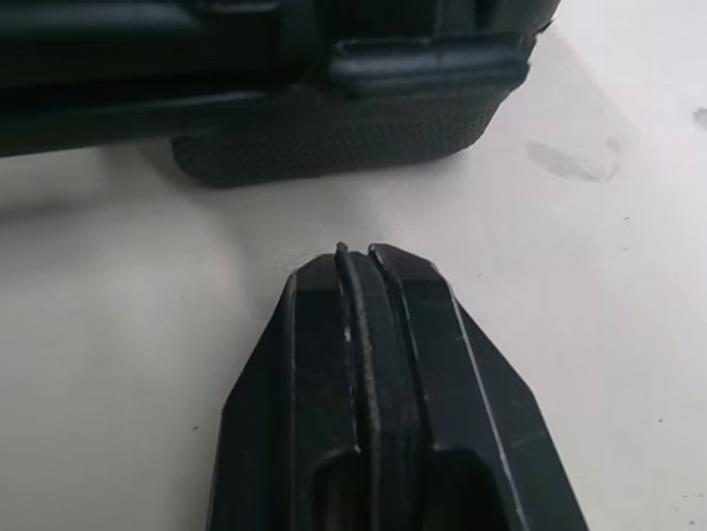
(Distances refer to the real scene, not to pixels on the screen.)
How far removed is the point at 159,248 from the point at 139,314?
1.3 cm

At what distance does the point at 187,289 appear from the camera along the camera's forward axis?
99 millimetres

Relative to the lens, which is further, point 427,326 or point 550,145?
point 550,145

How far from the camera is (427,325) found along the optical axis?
68mm

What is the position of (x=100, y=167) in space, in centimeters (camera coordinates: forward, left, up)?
(10.7, 4.8, 1.9)

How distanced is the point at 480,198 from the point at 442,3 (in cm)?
5.1

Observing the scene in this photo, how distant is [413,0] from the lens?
0.072 meters

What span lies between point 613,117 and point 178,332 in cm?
10.8

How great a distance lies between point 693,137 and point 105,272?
13.1 centimetres

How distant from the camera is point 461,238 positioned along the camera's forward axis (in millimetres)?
113

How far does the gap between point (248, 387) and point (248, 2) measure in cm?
4.4

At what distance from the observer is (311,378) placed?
0.063 m

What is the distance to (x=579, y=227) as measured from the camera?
118 millimetres

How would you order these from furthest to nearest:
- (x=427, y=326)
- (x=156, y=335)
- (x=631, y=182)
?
(x=631, y=182)
(x=156, y=335)
(x=427, y=326)

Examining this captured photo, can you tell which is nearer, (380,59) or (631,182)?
(380,59)

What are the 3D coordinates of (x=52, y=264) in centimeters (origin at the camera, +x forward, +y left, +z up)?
(9.6, 5.2, 0.0)

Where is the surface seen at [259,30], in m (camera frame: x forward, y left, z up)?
(0.069, 0.011, 0.028)

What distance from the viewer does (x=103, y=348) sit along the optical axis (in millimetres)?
91

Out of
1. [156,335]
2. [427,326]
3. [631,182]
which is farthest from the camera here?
[631,182]

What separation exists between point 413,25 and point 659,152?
3.29 inches

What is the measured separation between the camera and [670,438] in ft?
0.317

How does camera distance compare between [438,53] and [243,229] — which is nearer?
[438,53]

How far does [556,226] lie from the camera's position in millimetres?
117
